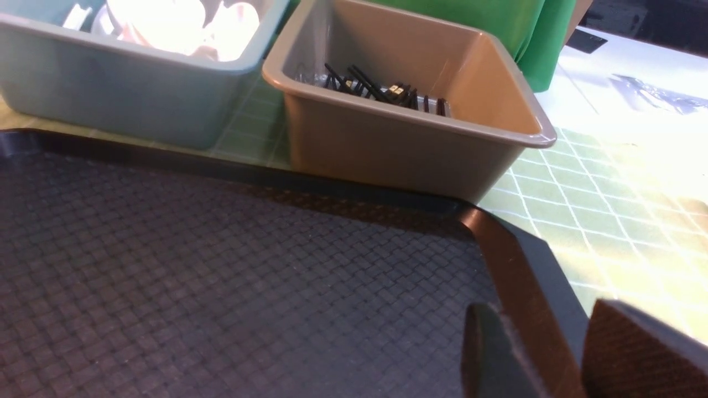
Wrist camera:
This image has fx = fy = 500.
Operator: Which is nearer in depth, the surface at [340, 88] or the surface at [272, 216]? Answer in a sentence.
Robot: Looking at the surface at [340, 88] and the surface at [272, 216], the camera sits closer to the surface at [272, 216].
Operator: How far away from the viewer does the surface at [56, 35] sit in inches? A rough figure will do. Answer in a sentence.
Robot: The range from the camera to the surface at [56, 35] is 13 inches.
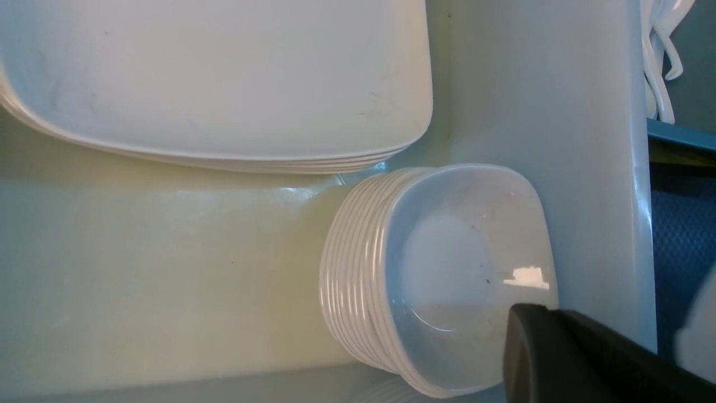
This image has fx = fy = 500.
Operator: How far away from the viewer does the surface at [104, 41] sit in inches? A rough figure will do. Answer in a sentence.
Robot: The range from the camera to the surface at [104, 41] is 10 inches.
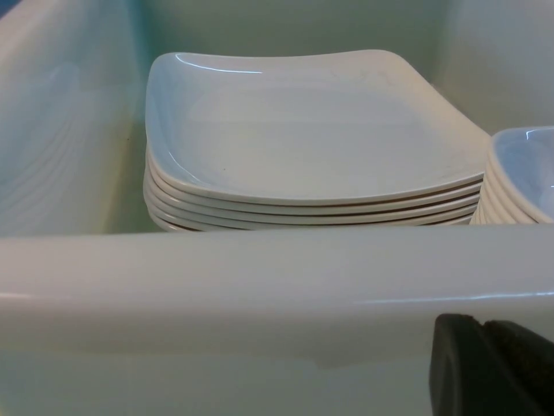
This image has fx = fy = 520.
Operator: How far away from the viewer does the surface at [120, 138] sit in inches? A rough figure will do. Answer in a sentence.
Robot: The range from the camera to the surface at [120, 138] is 16 inches.
